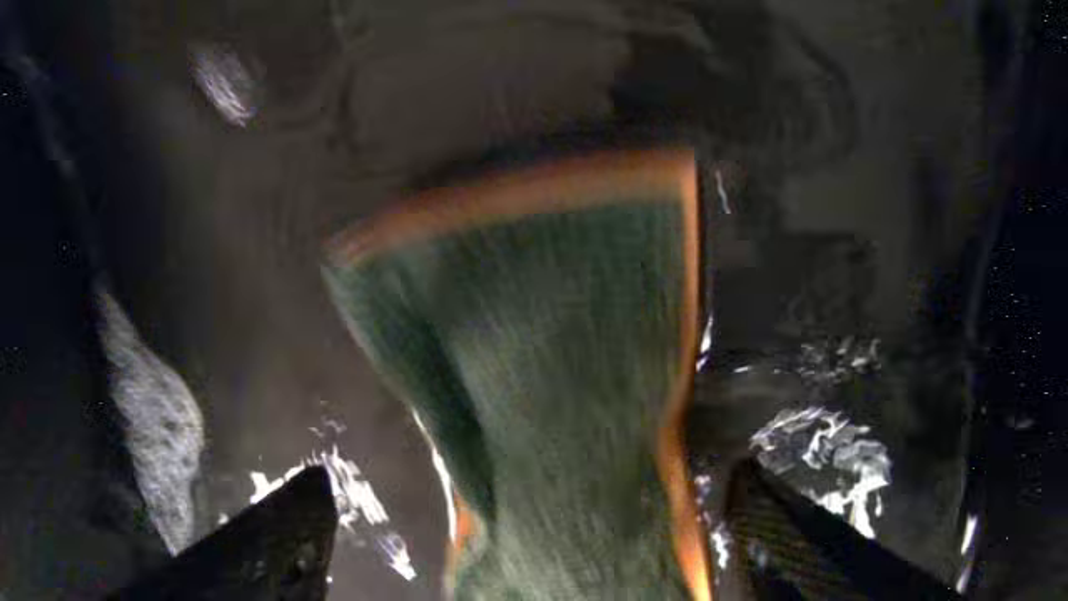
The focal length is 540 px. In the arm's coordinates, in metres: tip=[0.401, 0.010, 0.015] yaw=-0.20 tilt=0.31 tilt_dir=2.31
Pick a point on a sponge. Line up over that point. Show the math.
Sponge: at (551, 384)
Where the gripper would land: (529, 493)
Offset right in the image ≈ 0.004 m
Offset up in the image ≈ 0.024 m
Image right, in the arm's axes = (cos(yaw), sin(yaw)) = (cos(-0.20), sin(-0.20)) = (0.980, -0.199)
Image up, in the arm's axes = (-sin(yaw), cos(yaw)) = (0.199, 0.980)
Move = offset right × image right + offset up × image up = 0.004 × (0.980, -0.199) + 0.024 × (0.199, 0.980) = (0.009, 0.023) m
Target = tip + move = (0.401, 0.010) + (0.009, 0.023) = (0.410, 0.033) m
Distance to move = √(0.009² + 0.023²) = 0.025 m
Lined up before the move (within 0.02 m)? 0.025 ≥ 0.02, so no
